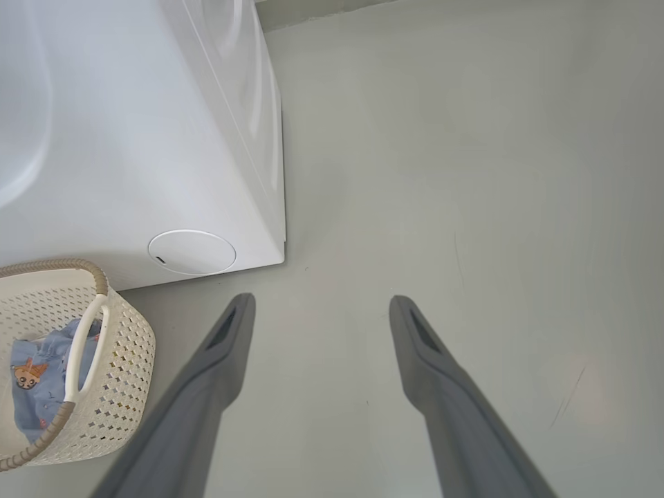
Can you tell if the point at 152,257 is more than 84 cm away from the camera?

nope

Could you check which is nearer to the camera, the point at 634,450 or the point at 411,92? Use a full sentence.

Of the point at 634,450 and the point at 411,92, the camera is closer to the point at 634,450.

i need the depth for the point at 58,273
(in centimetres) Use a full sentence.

The point at 58,273 appears at a camera distance of 38.4 cm.

